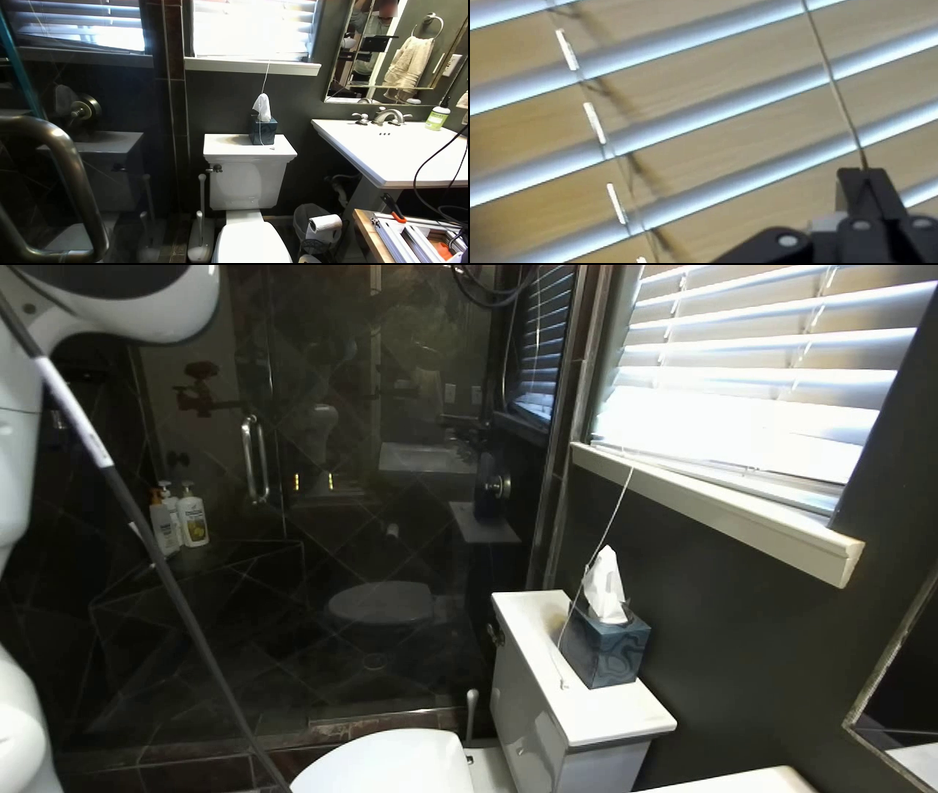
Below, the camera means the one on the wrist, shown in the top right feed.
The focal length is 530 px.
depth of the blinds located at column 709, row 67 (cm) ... 31.8
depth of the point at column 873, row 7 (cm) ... 32.9
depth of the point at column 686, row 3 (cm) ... 32.1
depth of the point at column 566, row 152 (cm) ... 30.5
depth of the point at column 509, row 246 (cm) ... 29.7
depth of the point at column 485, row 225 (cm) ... 29.7
